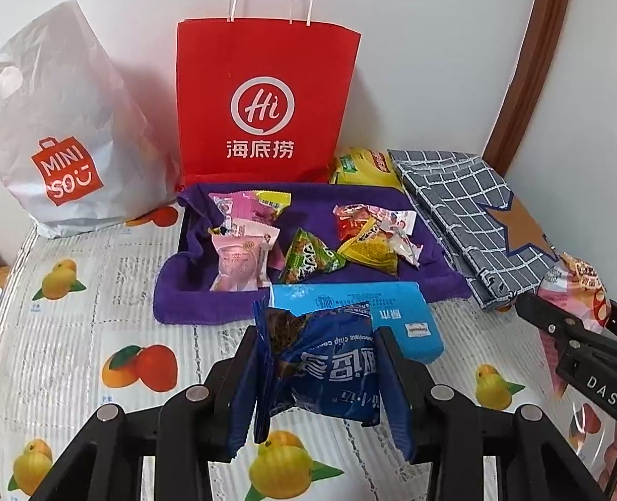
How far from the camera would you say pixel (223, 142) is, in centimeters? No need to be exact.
About 40 centimeters from the camera.
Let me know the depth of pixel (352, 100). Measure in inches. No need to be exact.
I'd say 20 inches.
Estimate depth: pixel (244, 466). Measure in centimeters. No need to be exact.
The camera is 21 centimeters from pixel (244, 466).
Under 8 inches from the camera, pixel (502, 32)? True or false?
False.
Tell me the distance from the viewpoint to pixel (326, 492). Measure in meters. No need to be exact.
The depth is 0.20 meters.
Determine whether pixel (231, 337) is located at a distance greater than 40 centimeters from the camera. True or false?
False.
